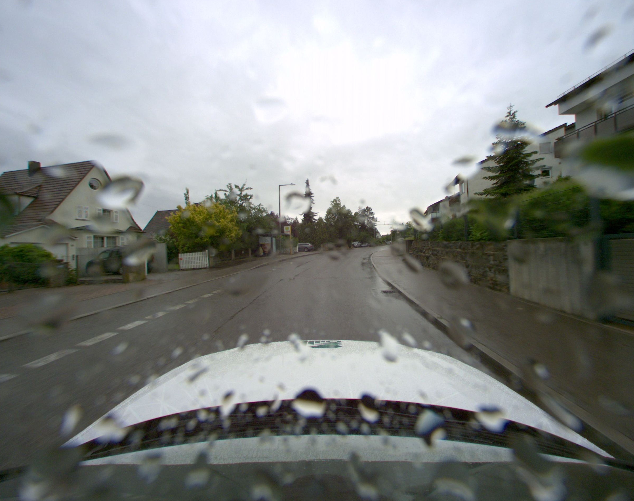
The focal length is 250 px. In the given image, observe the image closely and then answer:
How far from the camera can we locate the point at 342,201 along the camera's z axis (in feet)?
185

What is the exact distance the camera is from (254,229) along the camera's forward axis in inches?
918

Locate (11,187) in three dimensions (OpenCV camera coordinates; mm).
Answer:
(-30338, -6215, 25097)

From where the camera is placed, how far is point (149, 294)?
24.7 ft

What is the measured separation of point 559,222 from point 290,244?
82.9ft

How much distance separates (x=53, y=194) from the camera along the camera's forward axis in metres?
22.4

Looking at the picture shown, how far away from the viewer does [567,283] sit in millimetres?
4912

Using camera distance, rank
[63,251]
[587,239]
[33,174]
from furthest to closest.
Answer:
[33,174] → [63,251] → [587,239]

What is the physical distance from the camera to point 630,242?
3.92 meters

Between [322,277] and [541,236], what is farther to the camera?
[322,277]

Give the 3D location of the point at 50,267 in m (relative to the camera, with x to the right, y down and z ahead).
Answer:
(-12.12, 0.76, 11.59)

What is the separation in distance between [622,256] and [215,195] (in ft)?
60.7

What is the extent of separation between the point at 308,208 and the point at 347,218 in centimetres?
875

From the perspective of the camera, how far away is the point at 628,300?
3942 mm

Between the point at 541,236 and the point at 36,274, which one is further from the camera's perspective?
the point at 36,274

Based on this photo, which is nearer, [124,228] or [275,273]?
[275,273]

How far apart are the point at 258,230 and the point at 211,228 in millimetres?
8603

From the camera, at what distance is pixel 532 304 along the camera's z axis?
18.5 ft

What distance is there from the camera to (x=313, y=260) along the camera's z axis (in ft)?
70.8

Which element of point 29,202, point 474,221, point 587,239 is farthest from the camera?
point 29,202

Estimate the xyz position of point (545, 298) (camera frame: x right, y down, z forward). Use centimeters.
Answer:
(484, 99, 544)

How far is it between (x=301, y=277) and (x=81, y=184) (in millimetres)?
25588

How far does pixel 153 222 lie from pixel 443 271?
45.6 m
